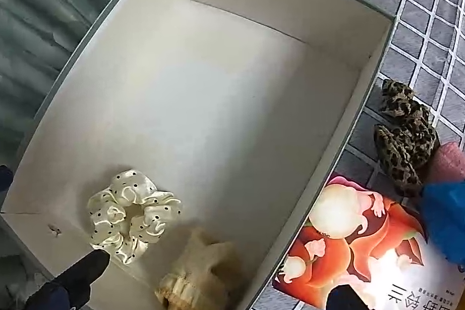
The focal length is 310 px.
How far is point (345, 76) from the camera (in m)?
0.251
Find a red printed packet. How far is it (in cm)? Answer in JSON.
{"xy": [369, 255], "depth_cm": 18.1}
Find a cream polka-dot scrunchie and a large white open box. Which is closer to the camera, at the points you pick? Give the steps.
Cream polka-dot scrunchie: at (132, 222), depth ≈ 25.1 cm
Large white open box: at (364, 89), depth ≈ 17.0 cm
Depths: 17.0 < 25.1
Closer: large white open box
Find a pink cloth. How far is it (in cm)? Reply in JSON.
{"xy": [450, 162], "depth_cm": 20.0}
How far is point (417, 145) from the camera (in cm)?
20.0
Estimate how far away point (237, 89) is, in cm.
27.4
